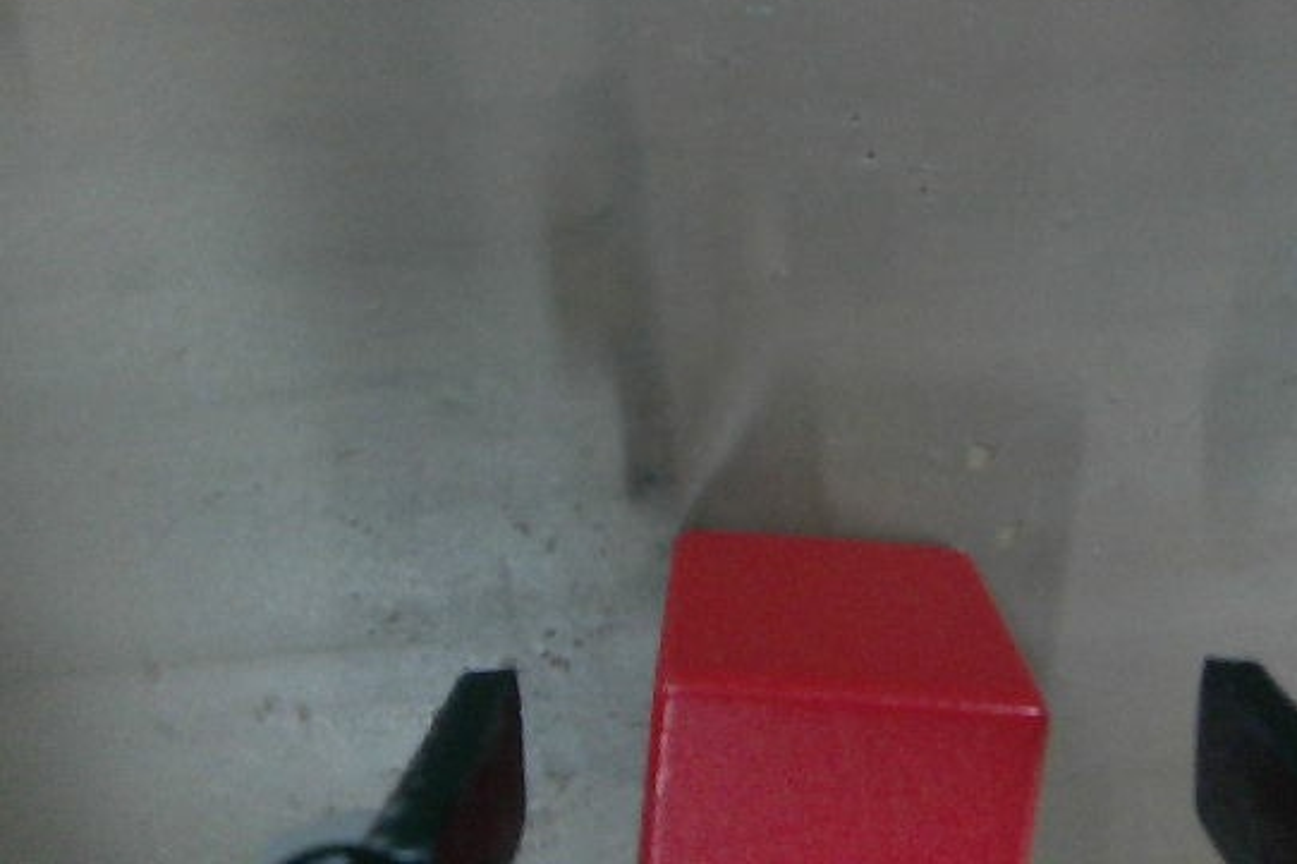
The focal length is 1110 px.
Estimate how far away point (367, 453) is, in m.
0.18
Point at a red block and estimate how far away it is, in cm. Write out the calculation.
Position in the image: (848, 702)
Opposite edges: (657, 695), (1044, 722)
Span in the image = √((1044 - 657)² + (722 - 695)²) = 388 px
Actual span ≈ 4.8 cm
Distance from the camera = focal length · actual span / span in the image = 1110 · 4.8 / 388 = 13.7 cm
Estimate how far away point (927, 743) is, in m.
0.14
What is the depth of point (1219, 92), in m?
0.17
